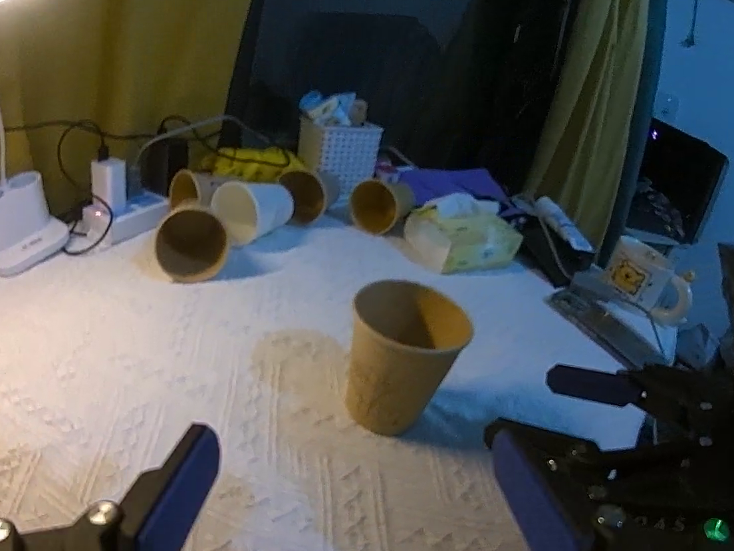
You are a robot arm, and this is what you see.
Q1. If you guide a person facing the camera toward the yellow tissue box at (483, 241) by clock directions, with 12 straight ahead, is it closer to 3 o'clock or 9 o'clock?
A1. 9 o'clock

Q2. The yellow tissue box at (483, 241) gets reached by a sideways scan starting at the image centre if the scan goes which way, left or right?
A2. right

